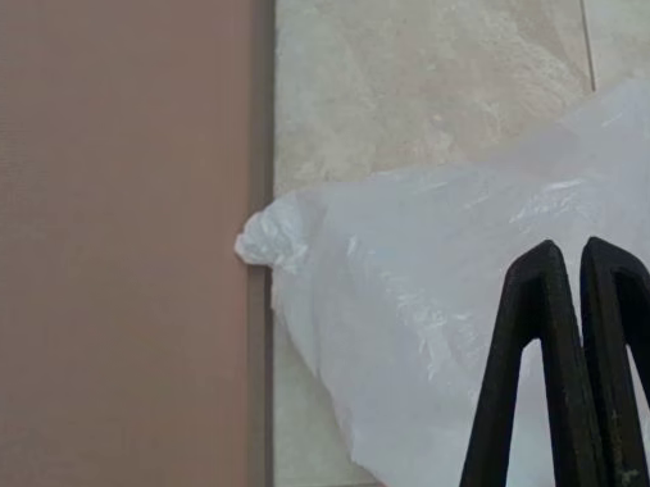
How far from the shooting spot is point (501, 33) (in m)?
0.820

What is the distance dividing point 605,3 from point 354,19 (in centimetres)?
25.0

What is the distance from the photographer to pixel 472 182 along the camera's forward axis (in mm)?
630

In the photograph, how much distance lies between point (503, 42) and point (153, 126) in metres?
0.405

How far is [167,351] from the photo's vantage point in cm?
52.9

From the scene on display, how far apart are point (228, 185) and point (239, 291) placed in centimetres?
8.0

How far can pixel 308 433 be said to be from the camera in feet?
2.309

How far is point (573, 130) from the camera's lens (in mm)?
669

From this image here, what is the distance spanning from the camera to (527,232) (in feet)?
1.973

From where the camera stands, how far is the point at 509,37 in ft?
2.680

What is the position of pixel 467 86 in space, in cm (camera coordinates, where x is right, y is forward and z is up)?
(13.4, 80.0, 14.9)

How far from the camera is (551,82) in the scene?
79.0 cm

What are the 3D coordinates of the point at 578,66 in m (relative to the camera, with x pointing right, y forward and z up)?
(0.242, 0.792, 0.172)

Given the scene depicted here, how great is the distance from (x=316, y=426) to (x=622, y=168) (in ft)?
1.071

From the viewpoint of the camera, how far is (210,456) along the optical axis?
565 mm

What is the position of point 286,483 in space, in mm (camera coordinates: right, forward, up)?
(-31, 689, -195)
